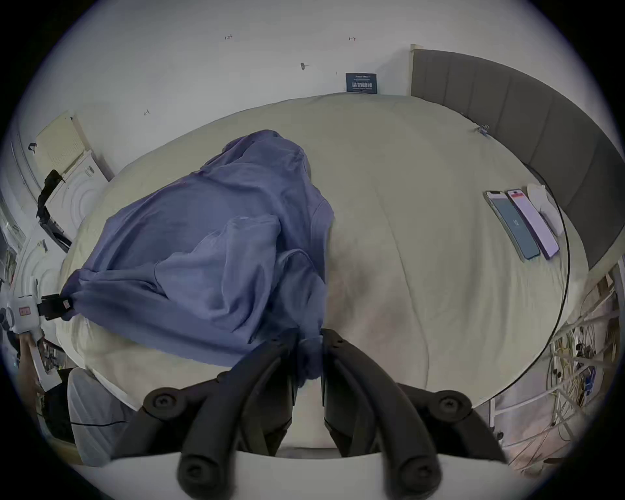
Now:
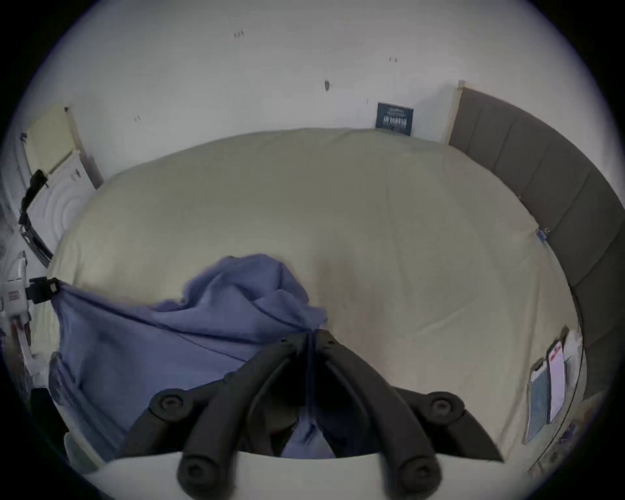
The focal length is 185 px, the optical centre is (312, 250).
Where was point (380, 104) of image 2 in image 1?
[347, 74]
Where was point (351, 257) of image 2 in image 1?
[320, 141]
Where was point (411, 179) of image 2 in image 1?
[366, 112]
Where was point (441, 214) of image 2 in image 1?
[386, 123]
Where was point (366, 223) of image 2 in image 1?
[330, 130]
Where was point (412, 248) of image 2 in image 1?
[360, 135]
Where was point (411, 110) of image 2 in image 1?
[374, 75]
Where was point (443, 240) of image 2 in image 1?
[385, 132]
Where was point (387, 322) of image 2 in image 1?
[344, 159]
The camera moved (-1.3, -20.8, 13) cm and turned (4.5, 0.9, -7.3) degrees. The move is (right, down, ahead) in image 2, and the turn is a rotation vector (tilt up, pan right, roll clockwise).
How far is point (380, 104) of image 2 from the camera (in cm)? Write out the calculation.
Match in image 1: (347, 74)
Lens distortion: too large to triangulate
Estimated depth ≈ 62.6 cm
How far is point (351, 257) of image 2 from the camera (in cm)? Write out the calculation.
Match in image 1: (320, 141)
Lens distortion: too large to triangulate
Estimated depth ≈ 23.7 cm
